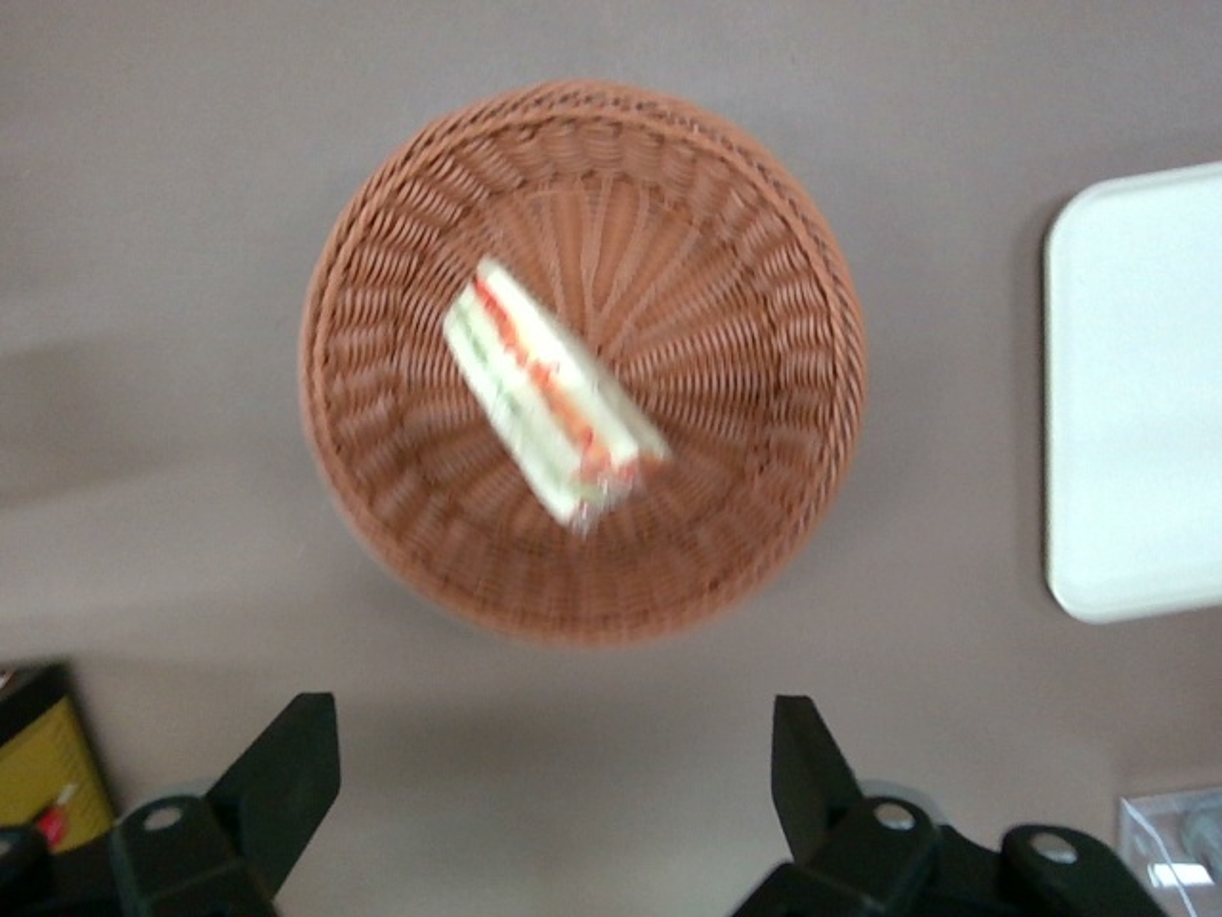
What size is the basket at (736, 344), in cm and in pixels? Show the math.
Physical span ≈ 28.7 cm
Edges: (302, 362), (863, 362)
Span in pixels = 863 − 302 = 561 px
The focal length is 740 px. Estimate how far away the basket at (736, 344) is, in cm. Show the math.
Distance from the camera = focal length × physical span / span in pixels = 740 × 28.7 / 561 = 37.9 cm
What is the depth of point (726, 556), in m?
0.426
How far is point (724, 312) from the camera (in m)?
0.414
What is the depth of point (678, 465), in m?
0.438
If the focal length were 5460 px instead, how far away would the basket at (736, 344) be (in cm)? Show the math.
Distance from the camera = focal length × physical span / span in pixels = 5460 × 28.7 / 561 = 279.3 cm
